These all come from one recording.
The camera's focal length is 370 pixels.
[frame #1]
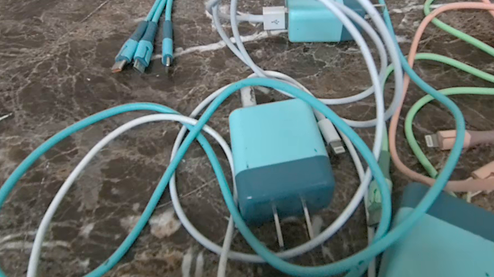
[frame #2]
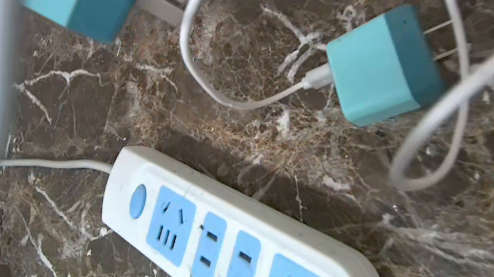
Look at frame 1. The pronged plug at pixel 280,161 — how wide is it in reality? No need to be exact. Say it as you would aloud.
four centimetres
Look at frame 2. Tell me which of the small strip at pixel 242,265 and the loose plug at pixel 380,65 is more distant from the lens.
the small strip
